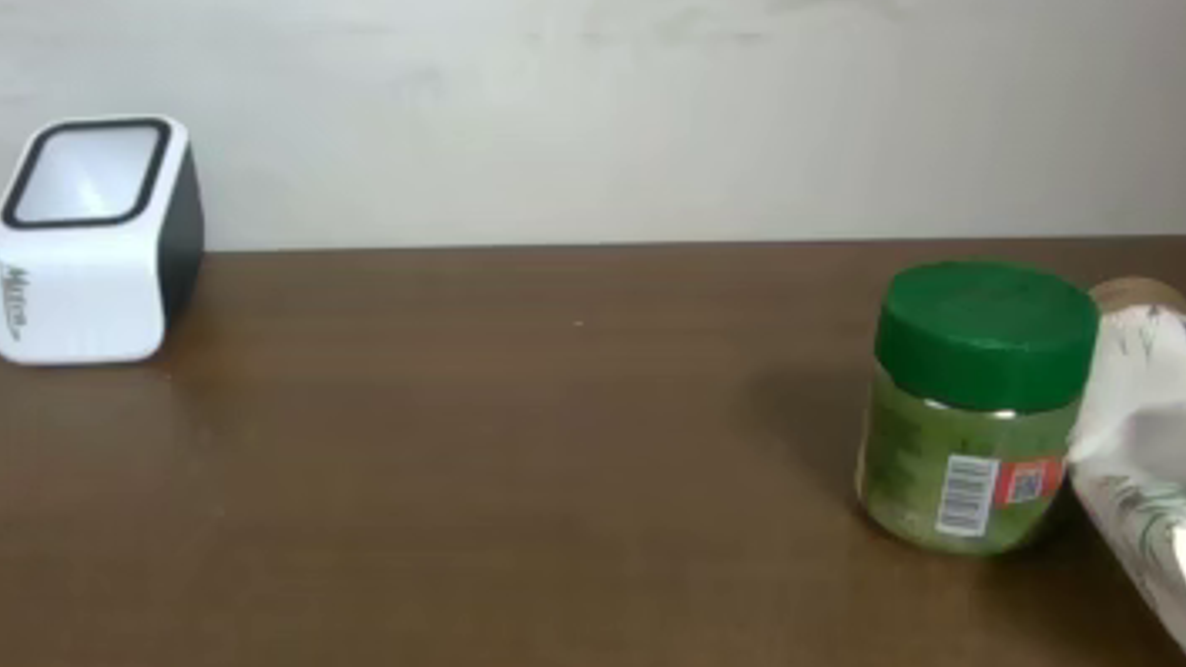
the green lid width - 0.06m.
